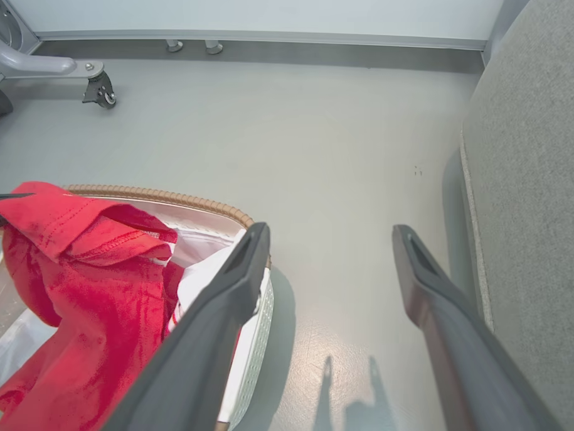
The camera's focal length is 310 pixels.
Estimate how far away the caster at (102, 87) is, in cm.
61.0
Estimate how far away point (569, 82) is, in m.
0.20
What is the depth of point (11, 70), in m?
0.56
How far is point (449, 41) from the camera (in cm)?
55.8
